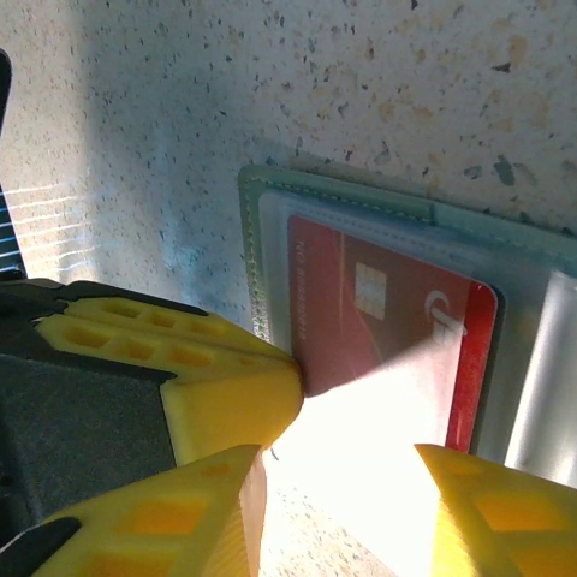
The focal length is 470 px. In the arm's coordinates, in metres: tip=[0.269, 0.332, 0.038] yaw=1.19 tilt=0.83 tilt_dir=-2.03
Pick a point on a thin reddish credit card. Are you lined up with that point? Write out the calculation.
Thin reddish credit card: pixel (374, 309)
Where the gripper would land, going straight down: (399, 425)
Offset right in the image ~ -0.007 m
Offset up in the image ~ 0.026 m
Image right, in the arm's axes = (cos(yaw), sin(yaw)) = (cos(1.19), sin(1.19)) = (0.372, 0.928)
Image up, in the arm's axes = (-sin(yaw), cos(yaw)) = (-0.928, 0.372)
Move = offset right * image right + offset up * image up = -0.007 * (0.372, 0.928) + 0.026 * (-0.928, 0.372) = (-0.027, 0.003) m
Target = tip + move = (0.269, 0.332) + (-0.027, 0.003) = (0.242, 0.335) m
Distance to move = sqrt((-0.027)**2 + 0.003**2) = 0.027 m
Lined up (within 0.02 m)? 0.027 >= 0.02, so no
